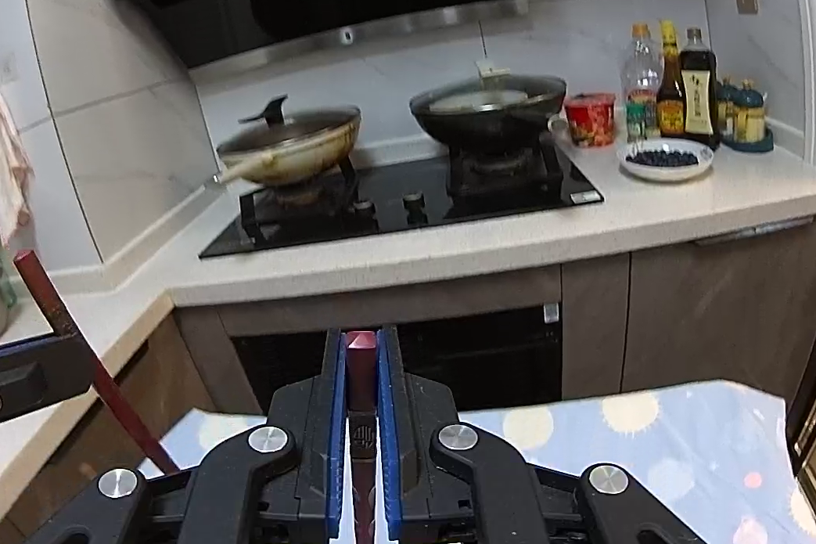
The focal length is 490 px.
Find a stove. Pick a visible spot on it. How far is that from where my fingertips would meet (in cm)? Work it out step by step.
Where the fingertips would meet: pixel (367, 358), depth ≈ 12.9 cm
Stove: pixel (266, 223), depth ≈ 99.5 cm
Forward = object depth − fingertip depth = 99.5 − 12.9 = 86.6 cm
Right of the fingertips ≈ -20.2 cm
Down from the fingertips ≈ -3.9 cm
Total distance = √(forward² + right² + down²) = √(86.6² + (-20.2)² + (-3.9)²) = 89.0 cm
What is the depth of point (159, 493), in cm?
7.1
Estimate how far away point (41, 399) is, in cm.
10.6
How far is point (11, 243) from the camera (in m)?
0.867
